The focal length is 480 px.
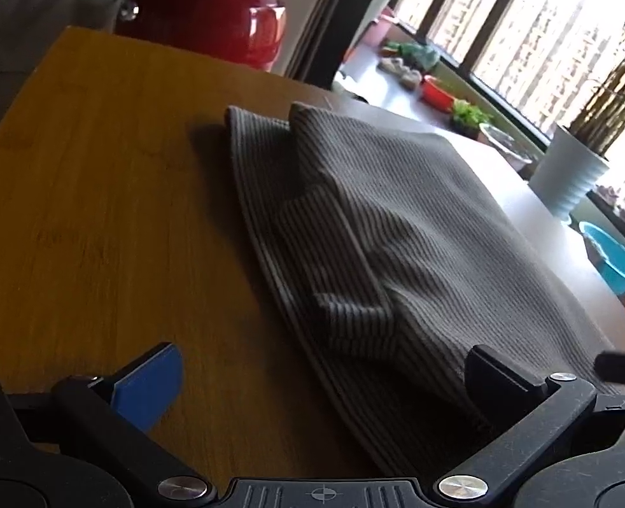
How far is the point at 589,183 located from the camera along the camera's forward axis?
1814 millimetres

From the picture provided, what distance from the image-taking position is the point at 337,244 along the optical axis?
0.233 m

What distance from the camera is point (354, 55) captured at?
292.8cm

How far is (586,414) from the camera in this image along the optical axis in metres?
0.081

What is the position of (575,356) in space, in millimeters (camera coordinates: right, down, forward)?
(144, 58, 230)

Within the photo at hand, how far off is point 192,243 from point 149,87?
0.173m

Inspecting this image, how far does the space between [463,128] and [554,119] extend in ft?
1.831

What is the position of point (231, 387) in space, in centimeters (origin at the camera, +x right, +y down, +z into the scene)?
(-3.1, 5.2, 17.8)

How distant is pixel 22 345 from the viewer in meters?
0.149

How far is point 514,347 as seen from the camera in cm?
21.1

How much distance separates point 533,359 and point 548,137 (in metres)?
2.600

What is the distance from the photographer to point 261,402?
179 mm

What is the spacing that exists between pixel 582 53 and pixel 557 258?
2.466 metres

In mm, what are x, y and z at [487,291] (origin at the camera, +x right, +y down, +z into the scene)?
(93, 21, 241)

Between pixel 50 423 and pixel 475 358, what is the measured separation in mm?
114

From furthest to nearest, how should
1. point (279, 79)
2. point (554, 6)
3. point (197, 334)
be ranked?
point (554, 6), point (279, 79), point (197, 334)

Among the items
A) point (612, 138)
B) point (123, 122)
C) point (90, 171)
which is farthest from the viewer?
point (612, 138)

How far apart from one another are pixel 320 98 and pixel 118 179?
0.869 ft

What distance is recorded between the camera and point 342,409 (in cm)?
18.2

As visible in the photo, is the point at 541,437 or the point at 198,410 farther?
the point at 198,410

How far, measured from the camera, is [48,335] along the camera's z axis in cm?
15.8

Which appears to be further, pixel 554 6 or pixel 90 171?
pixel 554 6

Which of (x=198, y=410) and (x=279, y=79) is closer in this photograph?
(x=198, y=410)
